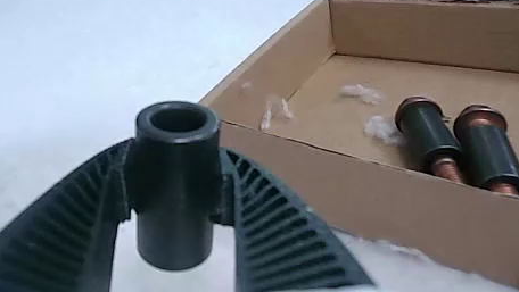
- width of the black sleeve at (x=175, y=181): 2.2 centimetres
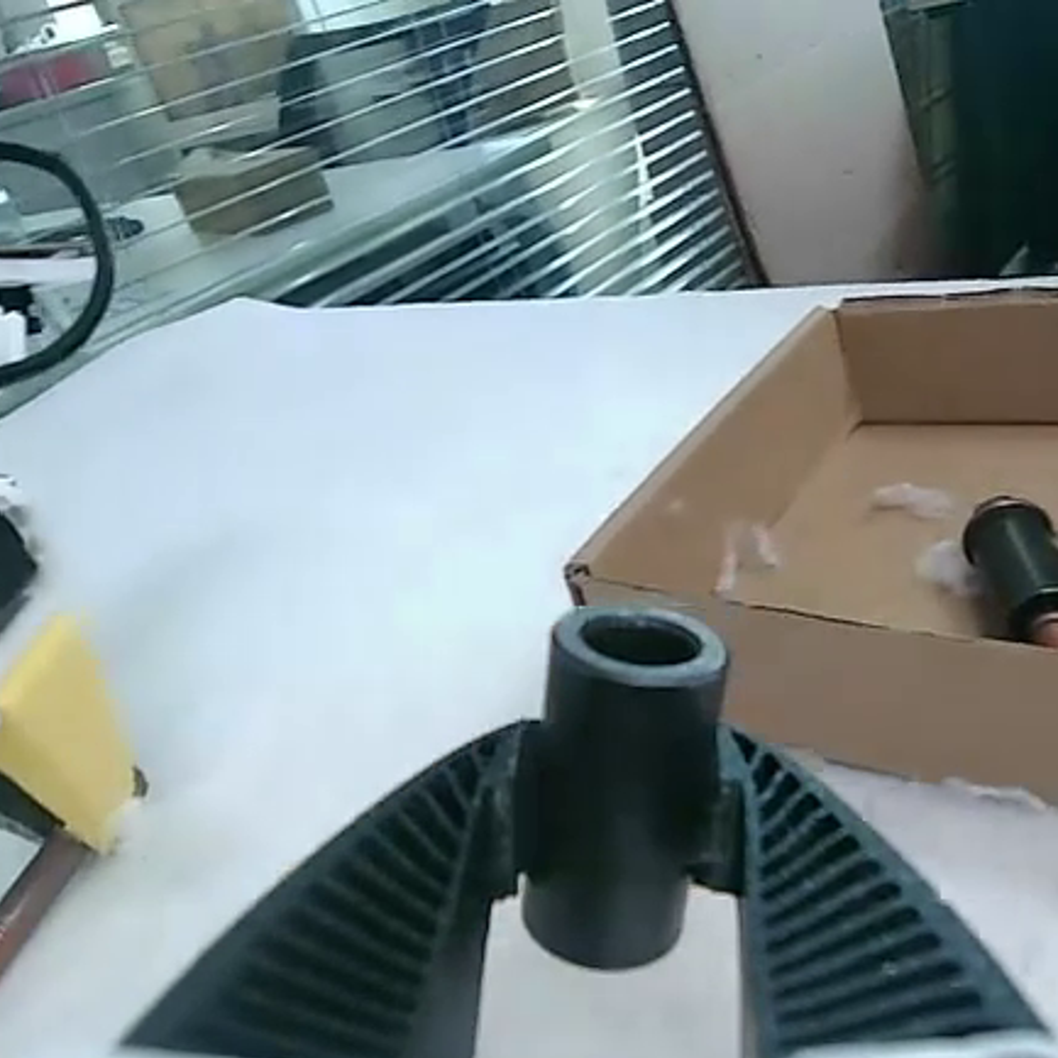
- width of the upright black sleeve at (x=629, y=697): 2.2 centimetres
